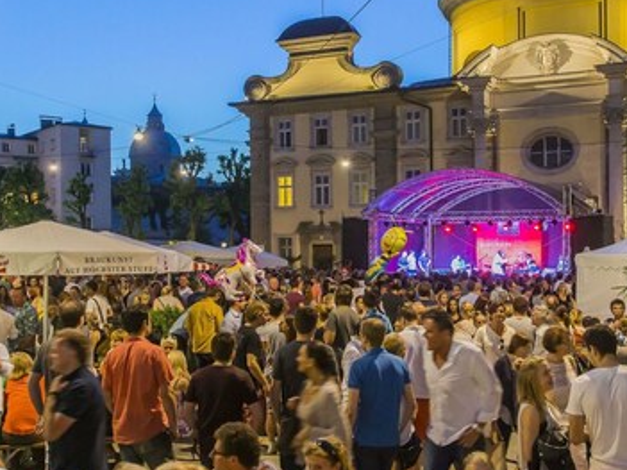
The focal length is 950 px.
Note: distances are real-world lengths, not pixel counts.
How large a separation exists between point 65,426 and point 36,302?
35.7 ft

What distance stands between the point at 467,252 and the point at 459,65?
1161 cm

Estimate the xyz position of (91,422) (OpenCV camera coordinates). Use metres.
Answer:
(-1.42, 1.20, 6.27)

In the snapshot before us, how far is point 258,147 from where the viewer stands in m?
48.6

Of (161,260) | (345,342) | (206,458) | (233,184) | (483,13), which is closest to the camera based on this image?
(206,458)

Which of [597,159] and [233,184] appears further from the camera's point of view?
[233,184]

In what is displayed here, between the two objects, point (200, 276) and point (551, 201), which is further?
point (551, 201)

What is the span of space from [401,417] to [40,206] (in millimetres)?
66219

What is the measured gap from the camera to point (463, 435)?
24.4ft

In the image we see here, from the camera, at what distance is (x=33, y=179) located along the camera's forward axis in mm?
68786

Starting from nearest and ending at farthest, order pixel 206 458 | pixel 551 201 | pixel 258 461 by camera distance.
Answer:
1. pixel 258 461
2. pixel 206 458
3. pixel 551 201

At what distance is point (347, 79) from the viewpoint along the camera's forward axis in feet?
153

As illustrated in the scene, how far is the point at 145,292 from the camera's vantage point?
67.3 feet

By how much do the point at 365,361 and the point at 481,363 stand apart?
3.13 feet

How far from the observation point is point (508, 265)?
131 ft

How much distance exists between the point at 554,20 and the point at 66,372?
40007mm

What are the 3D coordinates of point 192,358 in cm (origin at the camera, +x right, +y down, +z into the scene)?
(-176, 179, 1409)

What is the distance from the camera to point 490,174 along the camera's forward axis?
36245mm

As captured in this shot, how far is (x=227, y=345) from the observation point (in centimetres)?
805

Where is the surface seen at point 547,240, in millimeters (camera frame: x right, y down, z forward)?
(9868, 231, 39594)

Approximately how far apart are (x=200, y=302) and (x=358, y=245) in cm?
2701

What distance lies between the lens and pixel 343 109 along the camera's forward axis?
46.3 meters

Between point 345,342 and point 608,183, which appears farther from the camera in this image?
point 608,183
